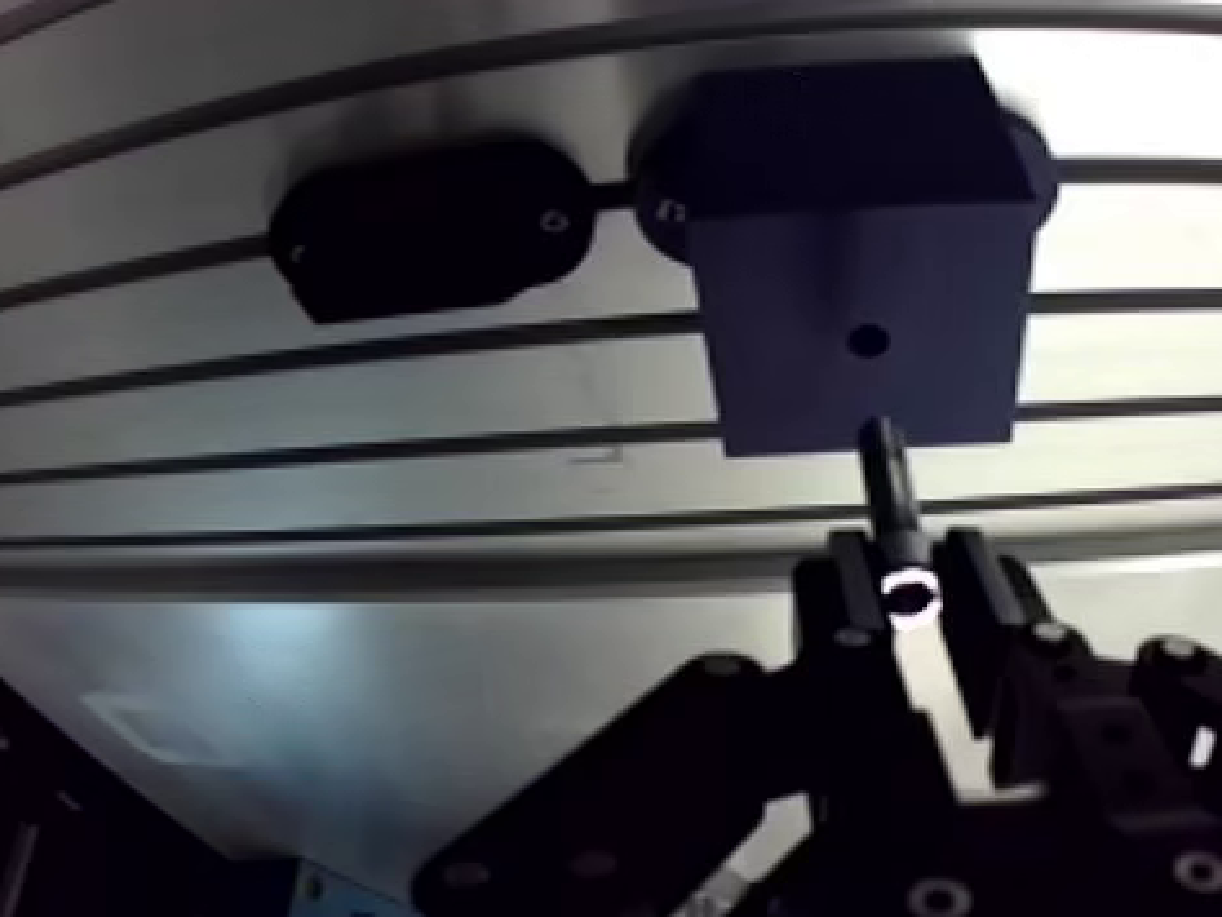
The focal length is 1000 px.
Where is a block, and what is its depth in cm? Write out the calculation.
Pixel: (856, 231)
Opposite edges: (685, 265), (1033, 245)
Size in pixels = sqrt((1033 - 685)^2 + (265 - 245)^2) = 349 px
Physical size: about 7.5 cm
Depth = focal length * physical size / size in pixels = 1000 * 7.5 / 349 = 21.5 cm
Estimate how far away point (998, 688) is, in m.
0.14
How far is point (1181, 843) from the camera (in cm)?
8.3
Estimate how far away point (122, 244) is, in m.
0.29
